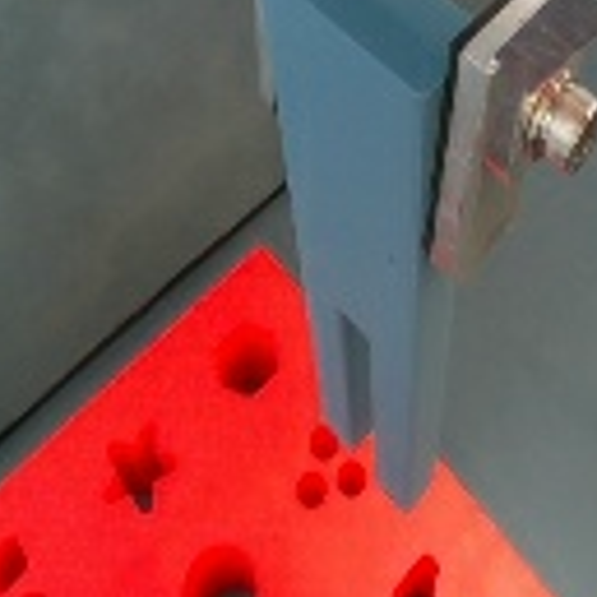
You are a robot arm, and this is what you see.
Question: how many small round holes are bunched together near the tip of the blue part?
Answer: three of them

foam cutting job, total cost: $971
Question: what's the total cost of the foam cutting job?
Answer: $971

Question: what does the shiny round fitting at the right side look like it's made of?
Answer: some kind of metal

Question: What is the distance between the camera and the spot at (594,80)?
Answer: approx. 53.4 centimeters

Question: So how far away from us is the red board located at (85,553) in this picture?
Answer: approx. 35.0 centimeters

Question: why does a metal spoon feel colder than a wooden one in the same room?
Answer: metal conducts heat away from your hand faster than wood does.

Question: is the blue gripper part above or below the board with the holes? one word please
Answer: above

